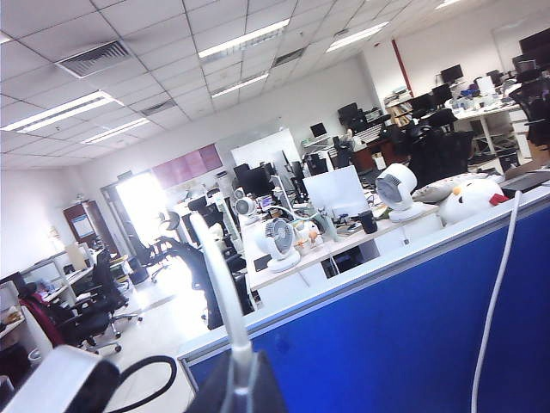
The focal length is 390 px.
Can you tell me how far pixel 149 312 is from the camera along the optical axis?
16.380 feet

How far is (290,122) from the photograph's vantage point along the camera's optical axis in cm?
690.3

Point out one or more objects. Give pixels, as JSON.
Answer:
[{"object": "Type-C charging cable", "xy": [492, 302]}]

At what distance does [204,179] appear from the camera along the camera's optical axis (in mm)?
6605

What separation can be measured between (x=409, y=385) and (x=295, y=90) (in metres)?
6.747

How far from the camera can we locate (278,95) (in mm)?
6912

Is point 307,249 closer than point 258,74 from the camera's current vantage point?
Yes

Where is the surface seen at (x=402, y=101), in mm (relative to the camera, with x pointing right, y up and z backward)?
(2131, 1807, -6815)

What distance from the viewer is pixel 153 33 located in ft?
12.002

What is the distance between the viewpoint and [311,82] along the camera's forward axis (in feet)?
22.728

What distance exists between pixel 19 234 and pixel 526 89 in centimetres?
632.5

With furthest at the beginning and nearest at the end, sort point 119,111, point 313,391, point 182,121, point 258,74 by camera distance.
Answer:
point 182,121, point 258,74, point 119,111, point 313,391

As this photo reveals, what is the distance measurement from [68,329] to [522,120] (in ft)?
17.968

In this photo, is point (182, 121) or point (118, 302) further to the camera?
point (182, 121)

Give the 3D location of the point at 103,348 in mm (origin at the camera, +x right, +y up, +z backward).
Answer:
(-1950, -1587, -4340)

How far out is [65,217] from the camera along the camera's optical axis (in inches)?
243.28

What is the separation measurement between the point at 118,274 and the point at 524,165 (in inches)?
216.33

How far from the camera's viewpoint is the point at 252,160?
6.577m
